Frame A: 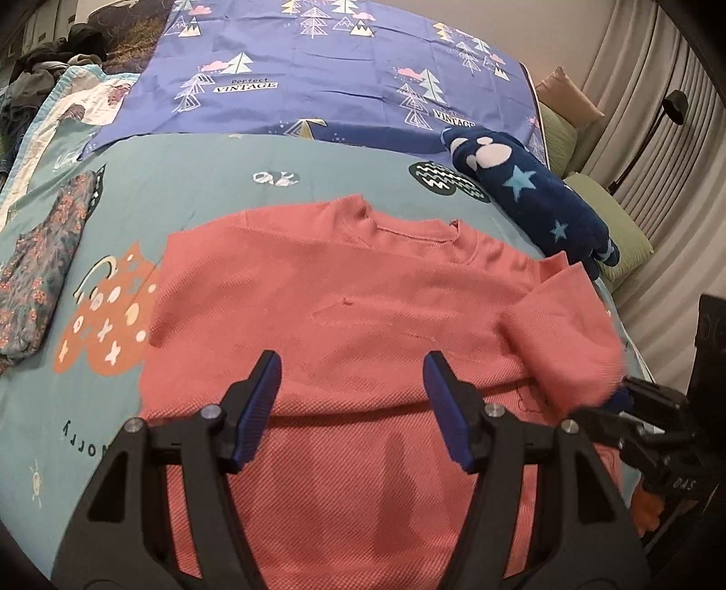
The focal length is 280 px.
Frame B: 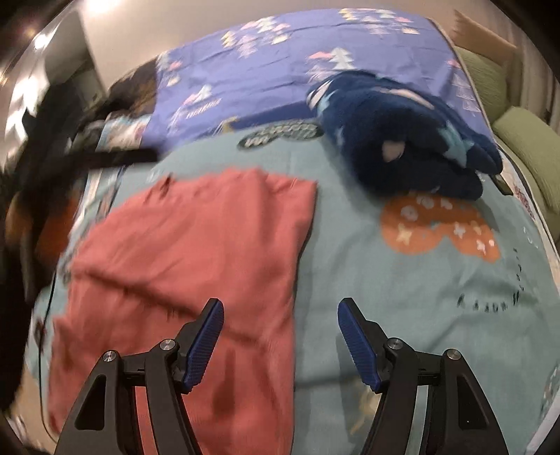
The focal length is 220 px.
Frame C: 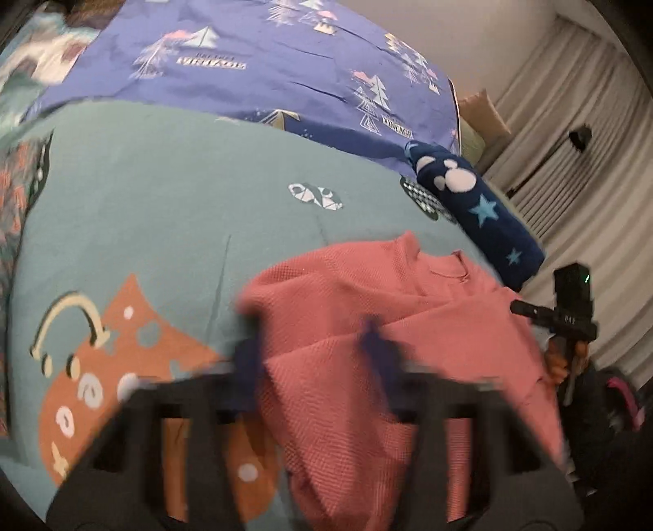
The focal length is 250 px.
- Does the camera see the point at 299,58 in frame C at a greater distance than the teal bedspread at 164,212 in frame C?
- Yep.
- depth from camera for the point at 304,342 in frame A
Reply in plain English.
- From the lens, the point at 304,342 in frame A is about 6.2 inches away.
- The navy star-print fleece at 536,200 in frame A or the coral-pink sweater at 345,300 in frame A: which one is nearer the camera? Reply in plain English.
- Between the navy star-print fleece at 536,200 in frame A and the coral-pink sweater at 345,300 in frame A, the one more in the foreground is the coral-pink sweater.
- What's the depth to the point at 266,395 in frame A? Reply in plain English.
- From where the picture was taken, the point at 266,395 in frame A is about 3.5 inches away.
